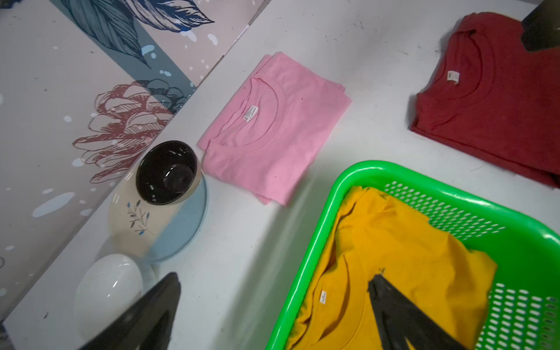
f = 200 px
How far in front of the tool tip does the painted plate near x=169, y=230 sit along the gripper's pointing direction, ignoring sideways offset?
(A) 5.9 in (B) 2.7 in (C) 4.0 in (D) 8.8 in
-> (D) 8.8 in
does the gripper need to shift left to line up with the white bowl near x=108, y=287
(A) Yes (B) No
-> (A) Yes
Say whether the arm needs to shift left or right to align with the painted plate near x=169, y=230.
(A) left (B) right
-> (A) left
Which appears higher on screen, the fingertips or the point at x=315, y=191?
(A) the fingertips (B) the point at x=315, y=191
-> (B) the point at x=315, y=191
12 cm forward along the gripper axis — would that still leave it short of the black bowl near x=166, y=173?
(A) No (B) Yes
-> (B) Yes
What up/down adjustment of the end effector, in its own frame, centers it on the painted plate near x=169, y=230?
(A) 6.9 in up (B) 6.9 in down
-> (B) 6.9 in down
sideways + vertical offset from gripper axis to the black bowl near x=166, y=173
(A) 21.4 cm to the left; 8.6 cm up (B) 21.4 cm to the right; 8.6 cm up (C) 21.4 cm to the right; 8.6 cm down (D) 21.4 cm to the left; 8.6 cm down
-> (D) 21.4 cm to the left; 8.6 cm down
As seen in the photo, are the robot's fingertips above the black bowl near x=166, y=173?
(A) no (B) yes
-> (A) no
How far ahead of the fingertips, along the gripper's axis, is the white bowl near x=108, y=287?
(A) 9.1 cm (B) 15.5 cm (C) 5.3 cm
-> (B) 15.5 cm
